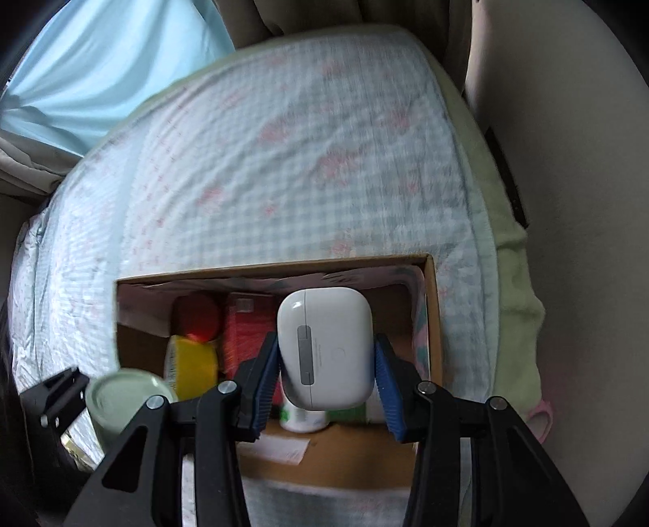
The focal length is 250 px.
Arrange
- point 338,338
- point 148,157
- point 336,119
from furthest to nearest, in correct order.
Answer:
point 148,157 → point 336,119 → point 338,338

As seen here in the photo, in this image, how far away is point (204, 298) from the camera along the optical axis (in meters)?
0.264

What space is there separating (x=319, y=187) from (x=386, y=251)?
0.370ft

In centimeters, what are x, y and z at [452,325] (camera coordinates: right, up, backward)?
(13.3, -5.4, -22.5)

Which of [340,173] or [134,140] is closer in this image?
[340,173]

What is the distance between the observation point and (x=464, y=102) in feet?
0.905

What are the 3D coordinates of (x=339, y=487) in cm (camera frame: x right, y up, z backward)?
(1.4, -16.4, -13.7)

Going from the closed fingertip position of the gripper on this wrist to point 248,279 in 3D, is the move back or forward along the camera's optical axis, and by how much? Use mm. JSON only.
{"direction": "forward", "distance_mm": 61}

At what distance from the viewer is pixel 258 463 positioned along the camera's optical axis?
0.168m

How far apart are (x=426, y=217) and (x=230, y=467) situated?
10.72 inches

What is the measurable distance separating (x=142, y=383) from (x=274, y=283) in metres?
0.136

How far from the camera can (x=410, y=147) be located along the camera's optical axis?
0.878 ft

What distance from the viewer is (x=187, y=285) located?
0.227m

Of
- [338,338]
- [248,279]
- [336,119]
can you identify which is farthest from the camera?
[336,119]

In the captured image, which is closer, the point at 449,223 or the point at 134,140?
the point at 449,223

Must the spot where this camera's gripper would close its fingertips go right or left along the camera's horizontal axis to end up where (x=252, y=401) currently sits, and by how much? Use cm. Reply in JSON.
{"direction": "left", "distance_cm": 2.4}

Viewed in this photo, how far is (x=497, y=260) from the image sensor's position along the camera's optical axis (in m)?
0.225

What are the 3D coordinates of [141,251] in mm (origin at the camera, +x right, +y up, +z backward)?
(-315, 37, -357)

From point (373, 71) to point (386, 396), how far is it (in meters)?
0.428

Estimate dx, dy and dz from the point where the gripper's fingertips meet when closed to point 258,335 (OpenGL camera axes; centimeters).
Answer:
(-6.1, -2.4, -9.8)

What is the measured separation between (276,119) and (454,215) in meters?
0.283

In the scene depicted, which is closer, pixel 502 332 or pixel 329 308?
pixel 329 308

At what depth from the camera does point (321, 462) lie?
16.8 centimetres

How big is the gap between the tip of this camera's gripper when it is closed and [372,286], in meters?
0.120

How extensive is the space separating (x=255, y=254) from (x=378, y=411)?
0.220 meters

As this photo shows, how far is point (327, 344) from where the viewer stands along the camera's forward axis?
106 mm

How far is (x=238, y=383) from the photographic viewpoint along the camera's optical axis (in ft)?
0.266
